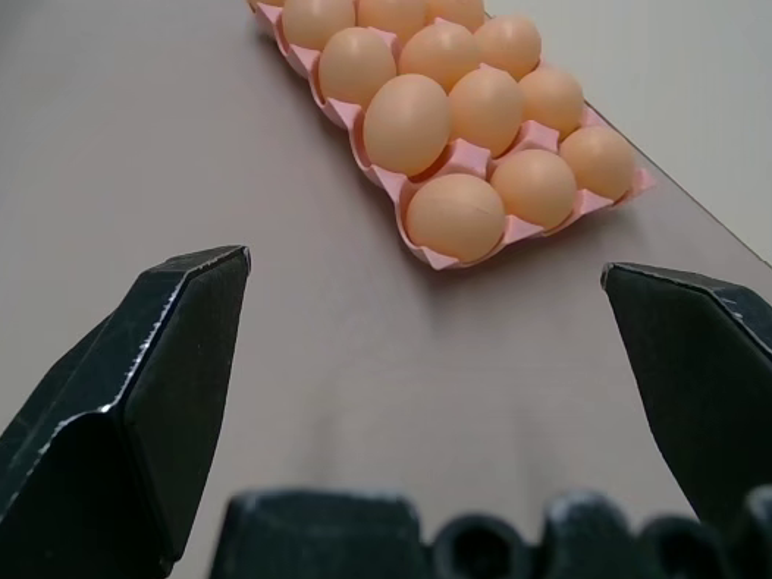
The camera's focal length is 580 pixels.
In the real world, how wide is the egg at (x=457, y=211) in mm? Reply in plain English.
A gripper closing on the egg at (x=457, y=211) needs an opening of about 43 millimetres.
